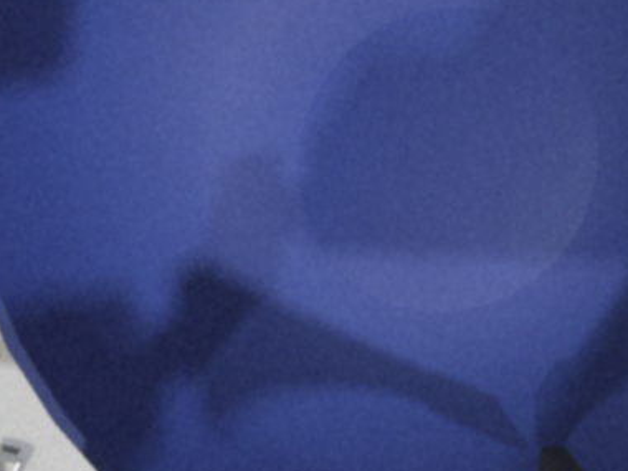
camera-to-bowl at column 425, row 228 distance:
137 mm.
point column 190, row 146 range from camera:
131 mm.
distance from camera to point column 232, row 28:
129 mm.
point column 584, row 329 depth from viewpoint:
131 mm.
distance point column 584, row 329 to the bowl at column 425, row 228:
49 mm.
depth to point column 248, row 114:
136 mm.
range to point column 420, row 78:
133 mm.
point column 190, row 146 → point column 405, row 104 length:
55 mm.
